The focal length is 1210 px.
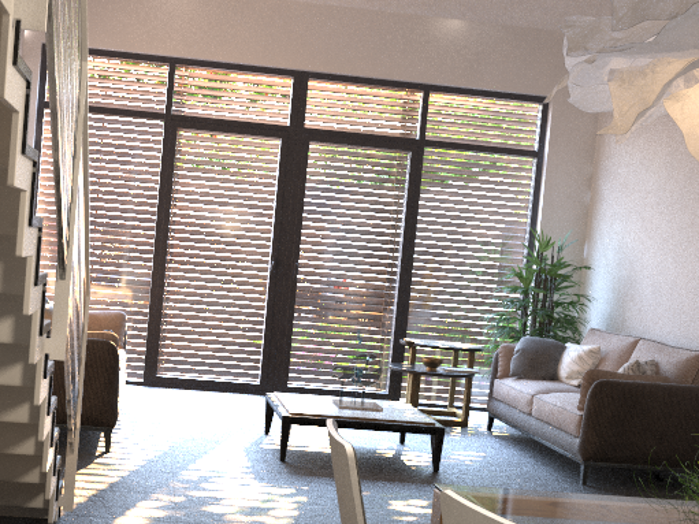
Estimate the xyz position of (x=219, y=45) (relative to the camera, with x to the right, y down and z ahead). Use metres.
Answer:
(-1.14, -1.88, 10.62)

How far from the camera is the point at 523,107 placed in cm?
1126

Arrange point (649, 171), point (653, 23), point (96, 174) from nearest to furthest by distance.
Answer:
point (653, 23), point (649, 171), point (96, 174)

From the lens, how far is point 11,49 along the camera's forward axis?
100 inches

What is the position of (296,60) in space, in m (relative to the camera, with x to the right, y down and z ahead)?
(-0.47, -1.76, 10.74)

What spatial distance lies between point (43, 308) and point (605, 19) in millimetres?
2067

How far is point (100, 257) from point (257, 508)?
504 cm

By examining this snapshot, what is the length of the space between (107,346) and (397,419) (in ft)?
6.25

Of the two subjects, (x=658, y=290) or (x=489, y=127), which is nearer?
(x=658, y=290)

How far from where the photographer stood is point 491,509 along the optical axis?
3.10m

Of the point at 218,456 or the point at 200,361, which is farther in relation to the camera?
the point at 200,361

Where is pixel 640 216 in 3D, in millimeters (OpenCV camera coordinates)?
(2359, -360, 10009)

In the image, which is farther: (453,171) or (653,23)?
(453,171)

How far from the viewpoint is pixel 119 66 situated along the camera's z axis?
35.0 ft

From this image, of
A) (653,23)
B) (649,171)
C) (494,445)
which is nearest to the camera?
(653,23)

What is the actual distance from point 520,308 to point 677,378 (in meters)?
2.36

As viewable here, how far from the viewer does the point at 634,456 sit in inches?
305

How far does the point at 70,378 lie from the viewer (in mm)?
4684

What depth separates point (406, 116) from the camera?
11.1 meters

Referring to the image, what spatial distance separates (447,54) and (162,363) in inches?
148

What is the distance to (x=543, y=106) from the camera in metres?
11.2

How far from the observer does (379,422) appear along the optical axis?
7650 mm

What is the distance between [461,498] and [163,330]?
8810 mm
